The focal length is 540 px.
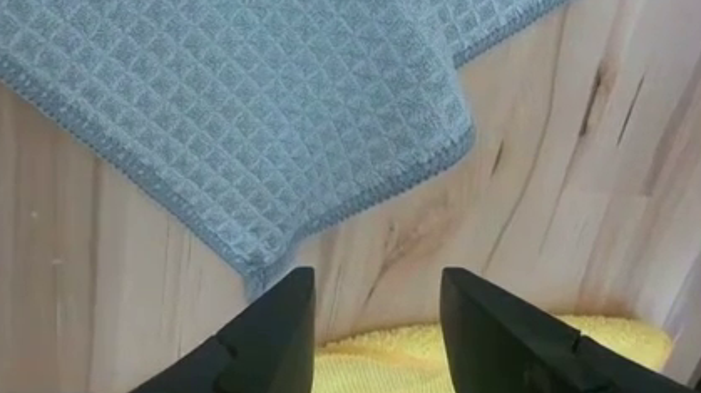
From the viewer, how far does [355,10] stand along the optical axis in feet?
0.54

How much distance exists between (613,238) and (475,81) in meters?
0.11

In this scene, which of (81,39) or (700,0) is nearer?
(81,39)

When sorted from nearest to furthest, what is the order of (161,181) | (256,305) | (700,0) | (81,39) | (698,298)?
(256,305) → (81,39) → (161,181) → (700,0) → (698,298)

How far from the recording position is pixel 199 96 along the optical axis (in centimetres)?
16.0

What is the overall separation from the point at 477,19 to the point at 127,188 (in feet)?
0.42

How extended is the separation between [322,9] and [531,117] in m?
0.09

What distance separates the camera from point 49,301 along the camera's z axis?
0.566ft

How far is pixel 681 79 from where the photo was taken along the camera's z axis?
0.23 m

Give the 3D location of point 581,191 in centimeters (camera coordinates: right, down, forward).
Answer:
(9.6, -0.2, 23.2)

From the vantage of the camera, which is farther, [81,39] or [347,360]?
[347,360]

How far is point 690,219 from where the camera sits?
26.2 centimetres

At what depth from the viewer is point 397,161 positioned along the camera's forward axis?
0.610 feet

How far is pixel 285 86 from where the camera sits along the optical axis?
168 millimetres

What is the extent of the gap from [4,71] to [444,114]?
130 millimetres

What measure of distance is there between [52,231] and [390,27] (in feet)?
0.40

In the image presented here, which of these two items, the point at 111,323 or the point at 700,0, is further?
the point at 700,0

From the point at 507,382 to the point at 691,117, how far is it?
0.694 ft

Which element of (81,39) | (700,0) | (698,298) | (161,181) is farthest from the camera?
(698,298)

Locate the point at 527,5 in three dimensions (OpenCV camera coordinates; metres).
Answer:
(0.061, -0.066, 0.190)

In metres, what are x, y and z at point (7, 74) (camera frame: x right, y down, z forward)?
(-0.092, -0.033, 0.140)

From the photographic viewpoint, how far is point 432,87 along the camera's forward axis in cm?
17.8

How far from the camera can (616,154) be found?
0.23 metres
